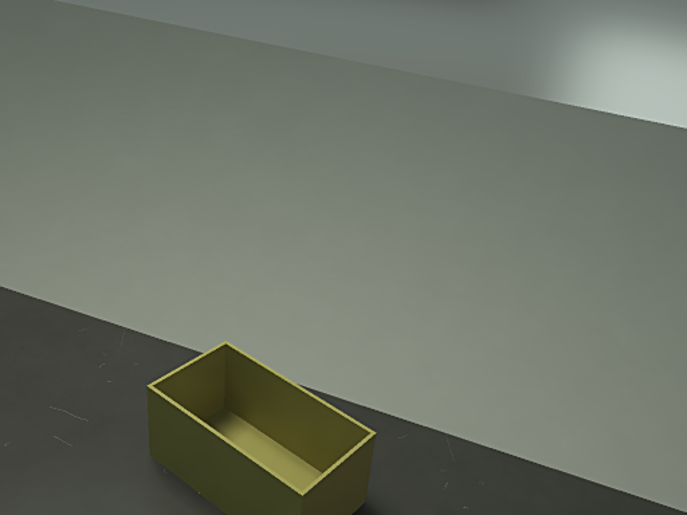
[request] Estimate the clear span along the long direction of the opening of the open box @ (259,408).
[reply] Approx. 16.3 cm
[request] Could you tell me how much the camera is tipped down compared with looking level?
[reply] Approx. 30 deg
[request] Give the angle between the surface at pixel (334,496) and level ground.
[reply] Approx. 90 deg
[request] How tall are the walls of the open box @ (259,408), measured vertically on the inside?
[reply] Approx. 7.4 cm
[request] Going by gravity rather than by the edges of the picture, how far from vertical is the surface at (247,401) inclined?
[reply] Approx. 0 deg
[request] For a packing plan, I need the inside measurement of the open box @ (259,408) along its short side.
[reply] Approx. 8.2 cm
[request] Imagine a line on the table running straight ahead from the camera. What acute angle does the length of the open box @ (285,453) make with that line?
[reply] Approx. 55 deg
